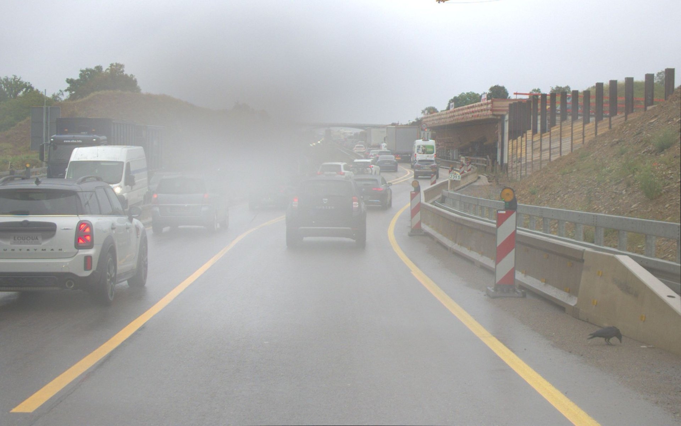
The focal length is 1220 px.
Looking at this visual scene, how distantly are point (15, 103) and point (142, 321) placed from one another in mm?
2867

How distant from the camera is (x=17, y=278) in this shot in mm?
13797

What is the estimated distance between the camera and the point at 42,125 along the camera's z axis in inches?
547

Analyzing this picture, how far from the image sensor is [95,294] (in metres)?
14.1

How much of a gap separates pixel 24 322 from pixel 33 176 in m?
1.67

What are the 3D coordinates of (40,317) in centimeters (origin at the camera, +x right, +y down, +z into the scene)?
(-341, 124, 1396)

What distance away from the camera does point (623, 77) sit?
16.2 meters

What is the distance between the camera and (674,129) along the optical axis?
115ft

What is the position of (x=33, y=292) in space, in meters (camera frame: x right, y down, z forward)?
(-3.49, 0.95, 13.92)

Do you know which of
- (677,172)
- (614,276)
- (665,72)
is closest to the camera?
(614,276)

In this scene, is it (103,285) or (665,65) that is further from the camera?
(665,65)

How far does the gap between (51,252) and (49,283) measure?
1.18 feet

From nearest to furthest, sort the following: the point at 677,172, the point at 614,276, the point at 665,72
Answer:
the point at 614,276
the point at 665,72
the point at 677,172

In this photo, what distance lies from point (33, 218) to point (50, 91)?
1477mm

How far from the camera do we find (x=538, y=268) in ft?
54.5

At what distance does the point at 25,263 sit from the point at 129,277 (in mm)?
1190

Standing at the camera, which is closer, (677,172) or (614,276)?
(614,276)

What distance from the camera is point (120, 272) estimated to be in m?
14.1

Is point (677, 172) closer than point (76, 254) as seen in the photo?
No

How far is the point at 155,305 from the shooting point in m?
14.5

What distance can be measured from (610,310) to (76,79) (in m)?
6.61

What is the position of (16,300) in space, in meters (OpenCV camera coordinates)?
(-3.74, 1.06, 14.14)

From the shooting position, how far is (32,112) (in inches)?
554
